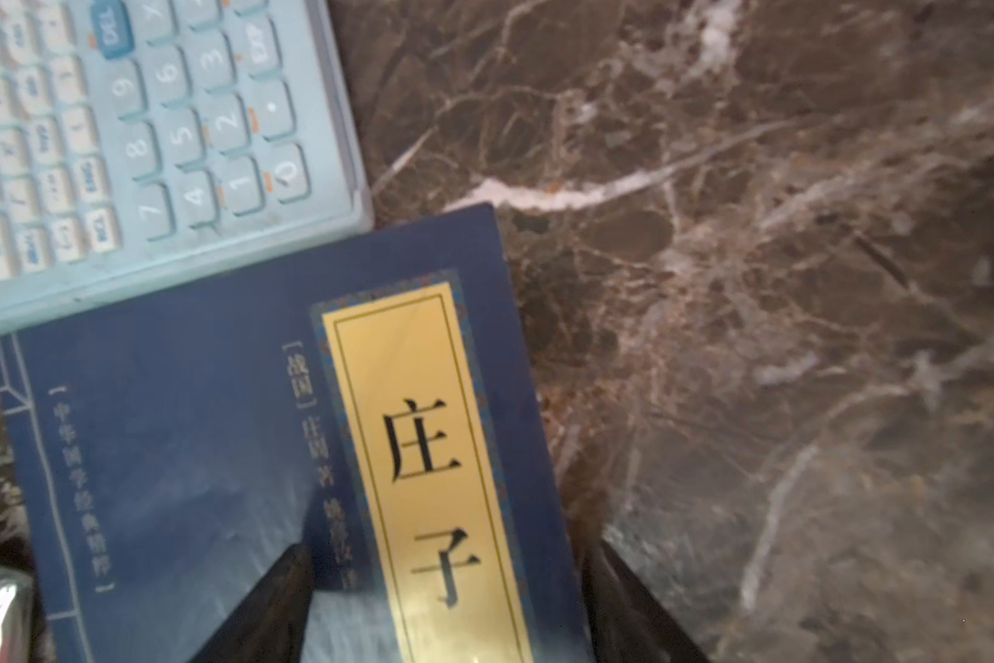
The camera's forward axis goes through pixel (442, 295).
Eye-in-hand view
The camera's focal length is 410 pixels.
- Please determine the vector pointing from the gripper's fingertips to the calculator, with components in cm along the camera axes (x right, y up, z backward).
= (-7.7, 8.7, 0.2)
- Compute the offset of the yellow label from the fingertips (where they meet when closed) in the camera frame, x right, y up, z backward, in cm.
= (-1.0, 4.1, 1.2)
- Express the book's location in a fingertip-centered frame whose axes match the camera (x right, y up, z backward). Units: cm.
= (-3.1, 3.1, 1.0)
